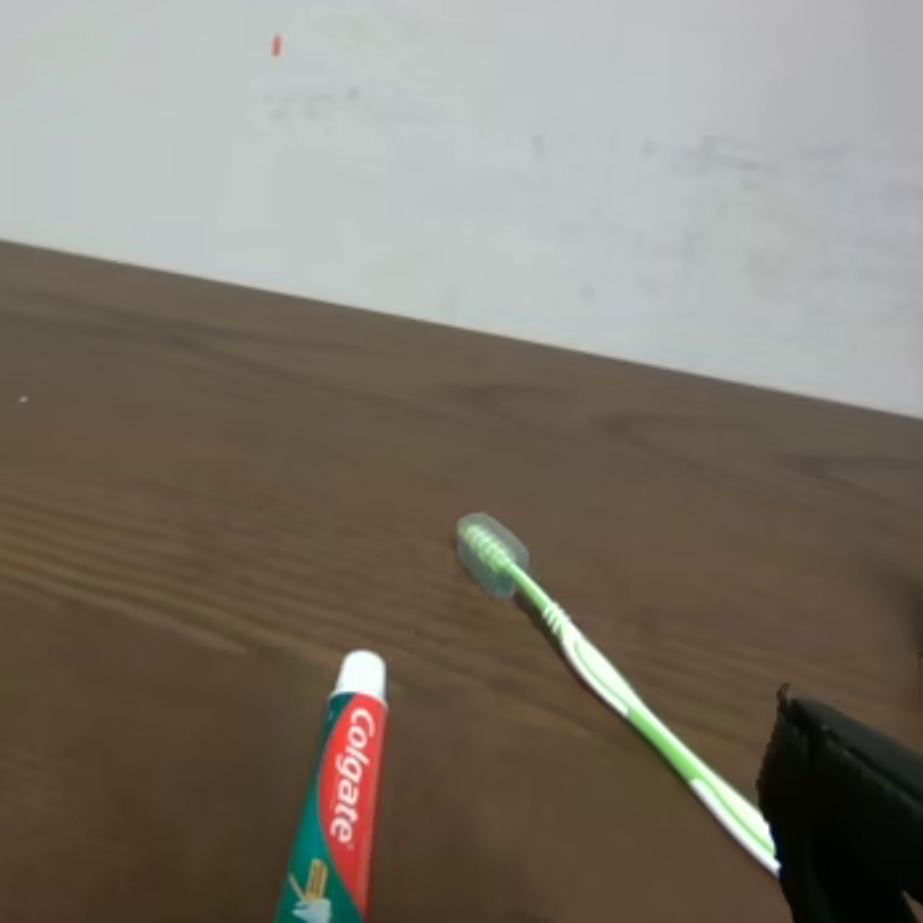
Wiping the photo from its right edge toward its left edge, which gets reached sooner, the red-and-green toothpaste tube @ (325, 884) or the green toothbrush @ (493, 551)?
The green toothbrush

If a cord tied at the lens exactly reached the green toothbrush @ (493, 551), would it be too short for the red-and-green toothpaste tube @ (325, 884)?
No

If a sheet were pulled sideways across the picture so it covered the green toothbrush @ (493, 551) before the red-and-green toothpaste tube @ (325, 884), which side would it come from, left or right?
Right

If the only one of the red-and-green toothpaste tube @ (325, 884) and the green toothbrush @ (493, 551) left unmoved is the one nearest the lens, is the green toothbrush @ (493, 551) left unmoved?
No

